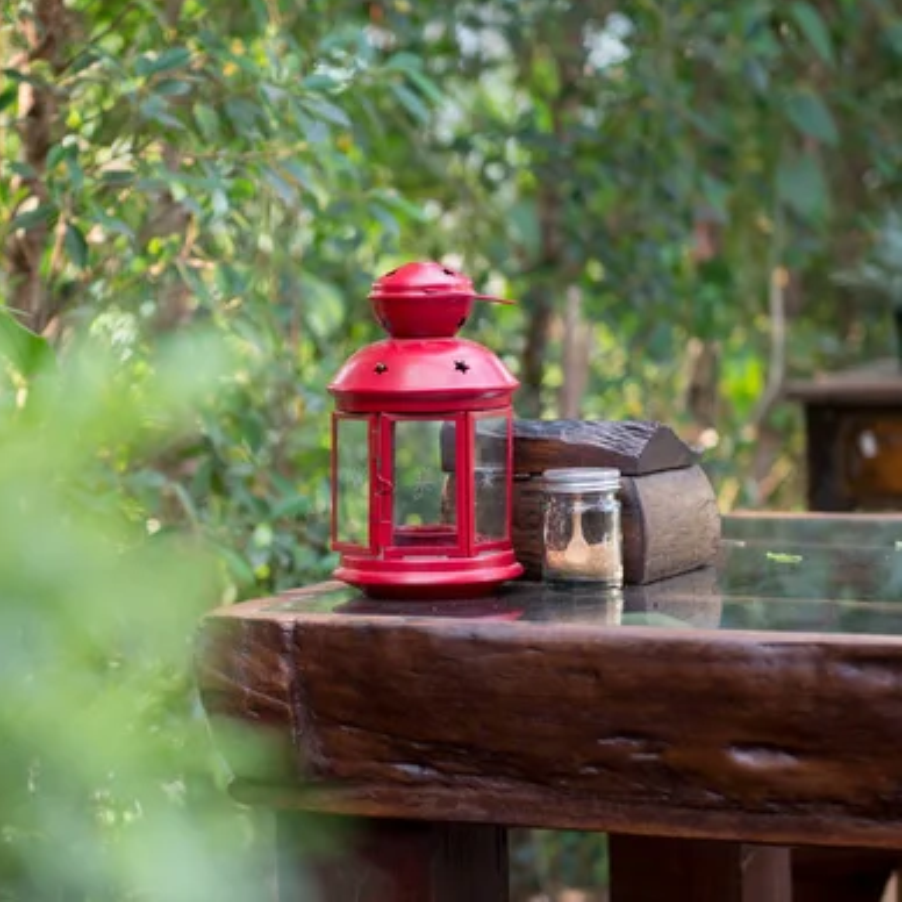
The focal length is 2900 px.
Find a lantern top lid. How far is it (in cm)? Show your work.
Position in the image: (424, 301)
Opposite edges: (370, 301), (510, 301)
Span in the image = 510 − 370 = 140 px
True span ≈ 9.2 cm
Depth = focal length × true span ÷ span in the image = 2900 × 9.2 ÷ 140 = 190.6 cm
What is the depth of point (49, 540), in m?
0.970
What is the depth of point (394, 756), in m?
1.805
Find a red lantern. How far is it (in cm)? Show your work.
Position in the image: (421, 447)
Opposite edges: (421, 598), (424, 263)
Span in the image = √((424 − 421)² + (598 − 263)²) = 335 px
True span ≈ 22.2 cm
Depth = focal length × true span ÷ span in the image = 2900 × 22.2 ÷ 335 = 192.2 cm
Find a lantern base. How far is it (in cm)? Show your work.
Position in the image: (428, 575)
Opposite edges: (335, 577), (521, 573)
Span in the image = √((521 − 335)² + (577 − 573)²) = 186 px
True span ≈ 12.2 cm
Depth = focal length × true span ÷ span in the image = 2900 × 12.2 ÷ 186 = 190.2 cm
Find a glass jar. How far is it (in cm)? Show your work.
Position in the image: (582, 526)
Opposite edges: (582, 468), (582, 584)
Span in the image = 584 − 468 = 116 px
True span ≈ 7.8 cm
Depth = focal length × true span ÷ span in the image = 2900 × 7.8 ÷ 116 = 195.0 cm
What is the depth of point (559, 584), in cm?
195.3
